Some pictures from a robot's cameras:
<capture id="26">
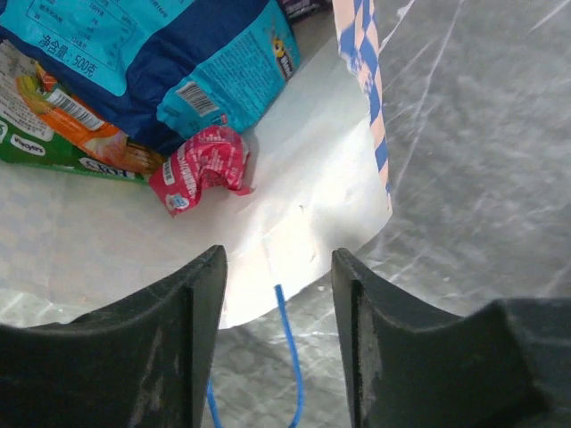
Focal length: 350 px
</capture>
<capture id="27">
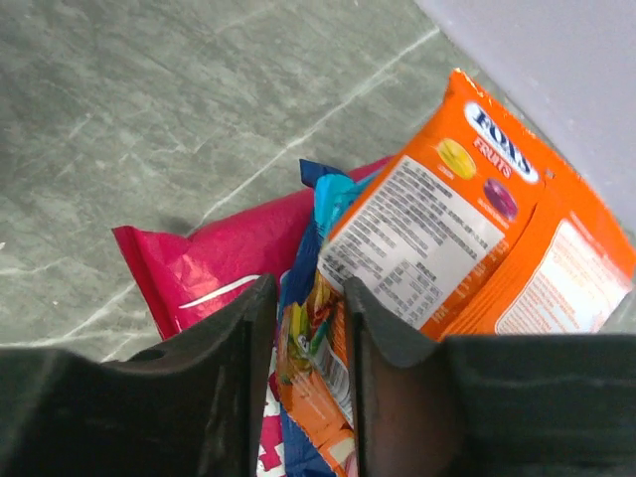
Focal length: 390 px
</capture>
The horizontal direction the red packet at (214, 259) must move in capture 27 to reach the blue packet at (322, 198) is right.
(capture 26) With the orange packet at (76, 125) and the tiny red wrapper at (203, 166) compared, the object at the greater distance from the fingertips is the orange packet.
